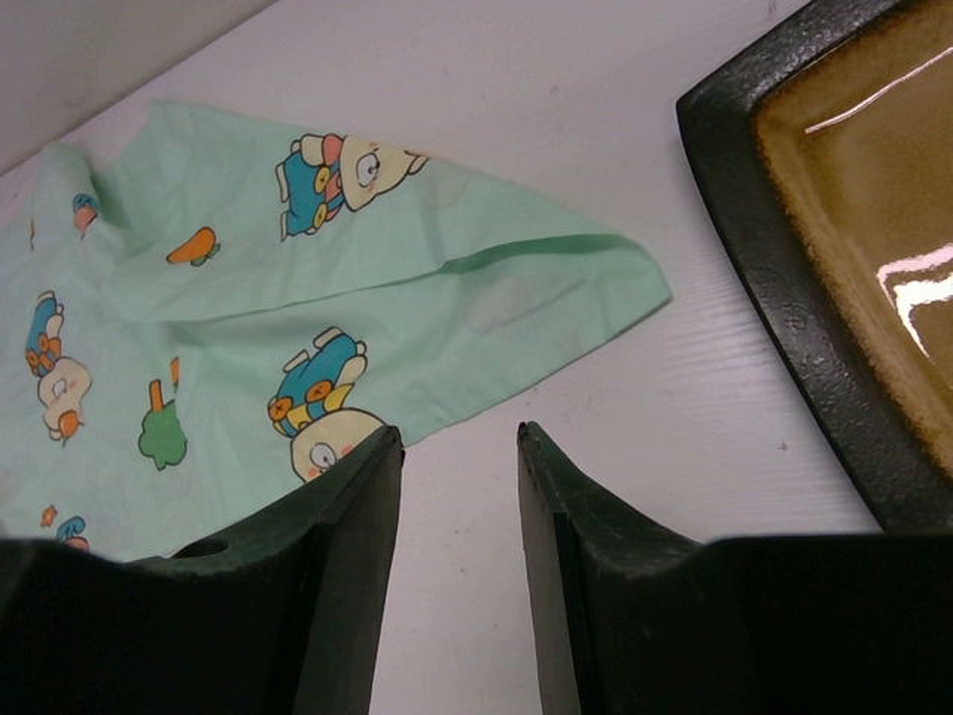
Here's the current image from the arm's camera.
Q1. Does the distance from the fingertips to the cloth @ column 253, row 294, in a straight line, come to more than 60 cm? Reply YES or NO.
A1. NO

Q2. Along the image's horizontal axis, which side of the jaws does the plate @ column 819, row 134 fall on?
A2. right

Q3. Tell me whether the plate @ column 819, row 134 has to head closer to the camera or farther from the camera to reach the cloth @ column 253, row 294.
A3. farther

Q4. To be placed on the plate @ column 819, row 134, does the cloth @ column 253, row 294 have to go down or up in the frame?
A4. up

